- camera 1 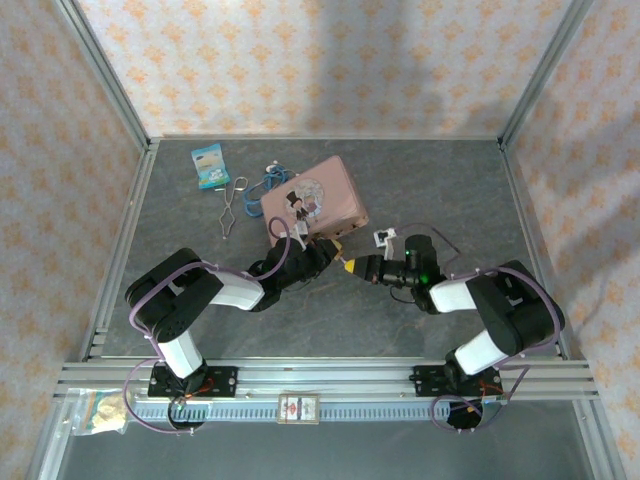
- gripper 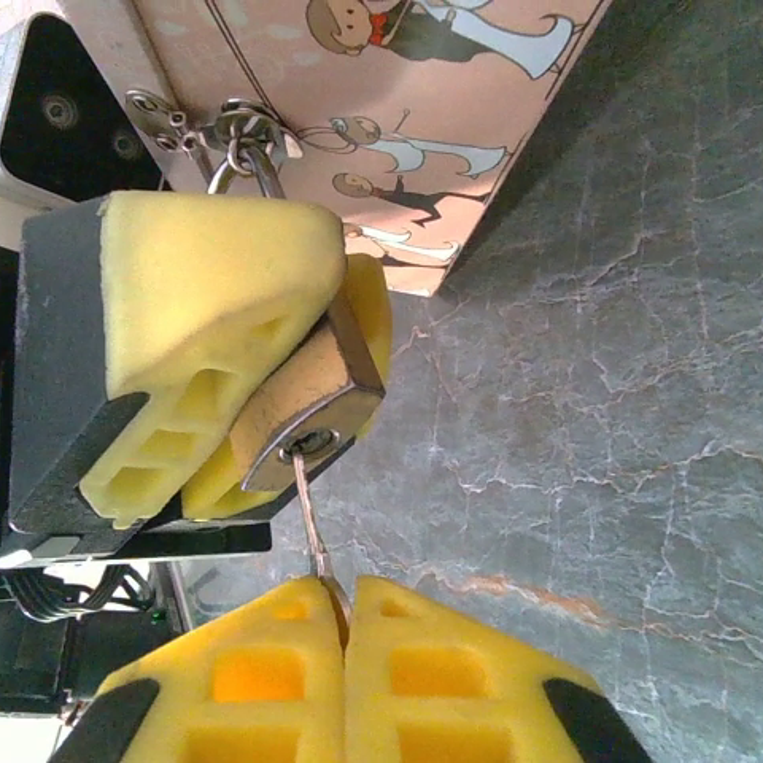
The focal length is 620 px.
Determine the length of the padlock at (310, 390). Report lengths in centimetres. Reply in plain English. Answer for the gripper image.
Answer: 3.2 cm or so.
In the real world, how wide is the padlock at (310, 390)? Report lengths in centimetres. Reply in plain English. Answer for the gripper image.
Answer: Somewhere near 1.7 cm.
